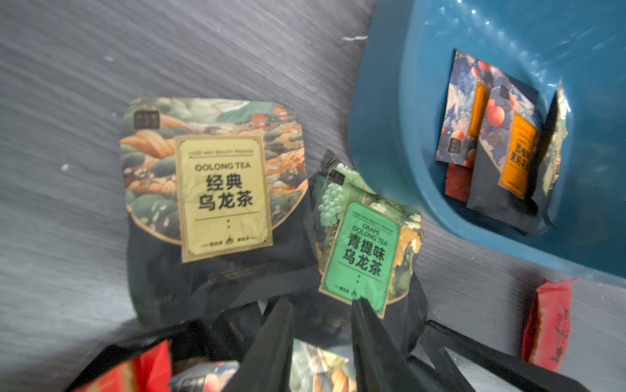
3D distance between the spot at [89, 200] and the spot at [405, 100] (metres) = 0.132
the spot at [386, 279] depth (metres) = 0.120
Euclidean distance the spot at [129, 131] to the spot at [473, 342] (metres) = 0.201
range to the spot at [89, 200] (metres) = 0.093
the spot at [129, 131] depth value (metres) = 0.092
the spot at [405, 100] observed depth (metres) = 0.072
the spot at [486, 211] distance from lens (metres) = 0.147
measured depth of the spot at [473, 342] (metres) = 0.126
